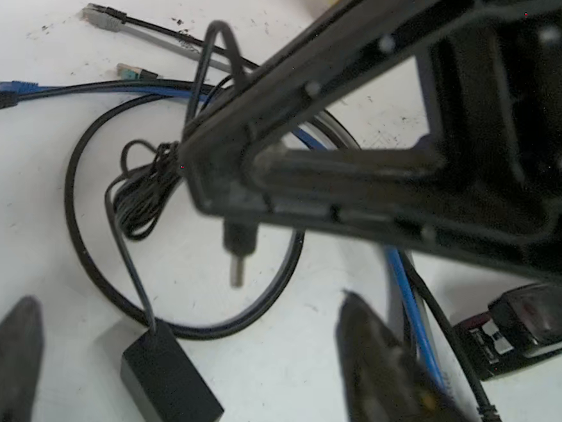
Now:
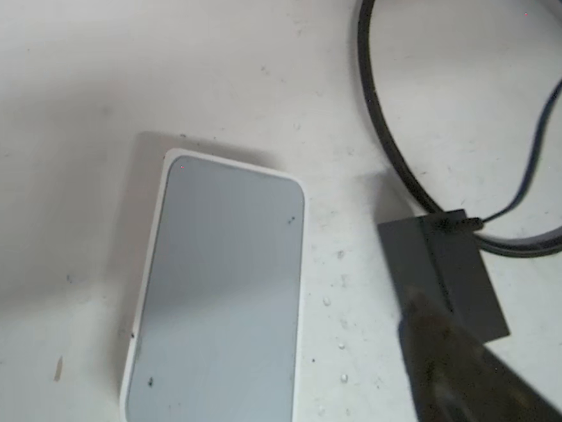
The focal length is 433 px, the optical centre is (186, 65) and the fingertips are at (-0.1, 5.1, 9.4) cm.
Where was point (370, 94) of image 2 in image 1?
[84, 257]
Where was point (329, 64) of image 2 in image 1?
[49, 248]
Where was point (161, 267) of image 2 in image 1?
out of view
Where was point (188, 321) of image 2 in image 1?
out of view
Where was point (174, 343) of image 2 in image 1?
out of view
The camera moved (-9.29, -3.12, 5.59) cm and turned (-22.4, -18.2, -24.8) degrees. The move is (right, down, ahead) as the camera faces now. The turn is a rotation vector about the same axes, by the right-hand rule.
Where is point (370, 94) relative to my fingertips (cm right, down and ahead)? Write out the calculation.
In image 1: (84, 257)
Lens distortion: small
With the camera's turn undone = (84, 257) rotated by (22.4, 18.2, 24.8) degrees = (194, 52)
Parallax in x = 194 - 370 = -176 px
Pixels from centre = 194 - 186 = 8 px
Depth = (focal length × move right - pixels from centre × move ahead) / parallax = (433 × (-9.29) - 8 × 5.59) / (-176) = (-4022.57 - 44.72) / (-176) = -4067.29 / (-176) = 23.1 cm
Right of the camera = (x - centre x) × depth / focal length = (370 - 186) × 23.1 / 433 = 9.8 cm
Down from the camera = (y - centre y) × depth / focal length = (94 - 65) × 23.1 / 433 = 1.5 cm
From the fingertips = (right, down, depth) - fingertips = (9.8, 1.5, 23.1) - (-0.1, 5.1, 9.4) = (9.9, -3.6, 13.7) cm
Between the fingers? no
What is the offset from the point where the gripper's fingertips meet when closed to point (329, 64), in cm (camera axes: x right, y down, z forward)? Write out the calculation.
In image 1: (49, 248)
Lens distortion: small
With the camera's turn undone = (49, 248) rotated by (22.4, 18.2, 24.8) degrees = (170, 31)
Parallax in x = 170 - 329 = -159 px
Pixels from centre = 170 - 186 = -16 px
Depth = (focal length × move right - pixels from centre × move ahead) / parallax = (433 × (-9.29) - (-16) × 5.59) / (-159) = (-4022.57 - (-89.44)) / (-159) = -3933.13 / (-159) = 24.7 cm
Right of the camera = (x - centre x) × depth / focal length = (329 - 186) × 24.7 / 433 = 8.2 cm
Down from the camera = (y - centre y) × depth / focal length = (64 - 65) × 24.7 / 433 = -0.1 cm
From the fingertips = (right, down, depth) - fingertips = (8.2, -0.1, 24.7) - (-0.1, 5.1, 9.4) = (8.3, -5.2, 15.3) cm
Between the fingers? no
